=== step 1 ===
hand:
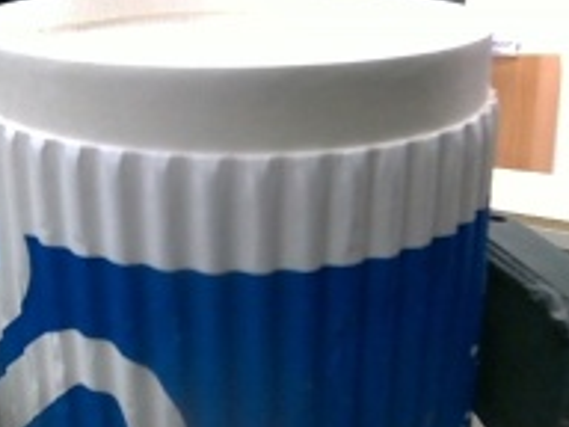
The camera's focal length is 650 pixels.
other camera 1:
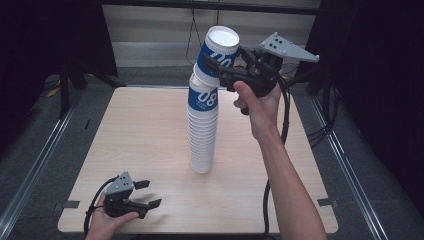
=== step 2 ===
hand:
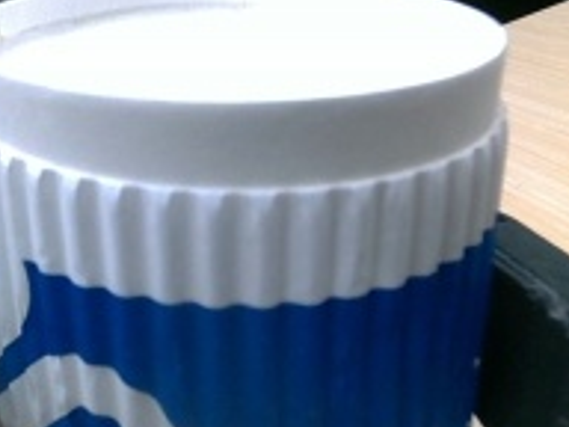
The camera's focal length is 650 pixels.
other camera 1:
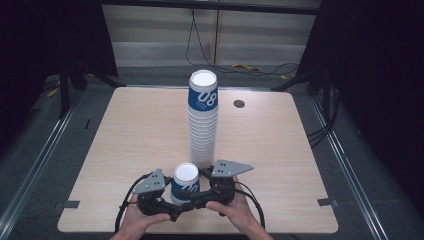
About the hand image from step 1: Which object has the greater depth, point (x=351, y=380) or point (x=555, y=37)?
point (x=555, y=37)
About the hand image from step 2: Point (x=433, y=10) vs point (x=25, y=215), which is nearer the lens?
point (x=25, y=215)
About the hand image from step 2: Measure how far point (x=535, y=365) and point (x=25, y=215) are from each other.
Around 0.06 meters, point to point.
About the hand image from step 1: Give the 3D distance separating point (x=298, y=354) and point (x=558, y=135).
5.01 meters or so.
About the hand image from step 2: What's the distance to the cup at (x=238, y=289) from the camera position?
The depth is 0.06 meters.
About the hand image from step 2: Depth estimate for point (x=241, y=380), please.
Approximately 0.06 meters.
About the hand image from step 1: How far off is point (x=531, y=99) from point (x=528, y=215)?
Looks like 2.98 meters.
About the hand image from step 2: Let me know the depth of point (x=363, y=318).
0.06 meters.
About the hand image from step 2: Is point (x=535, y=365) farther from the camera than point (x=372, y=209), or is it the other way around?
Point (x=535, y=365).
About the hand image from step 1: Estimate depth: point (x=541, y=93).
Roughly 4.33 meters.
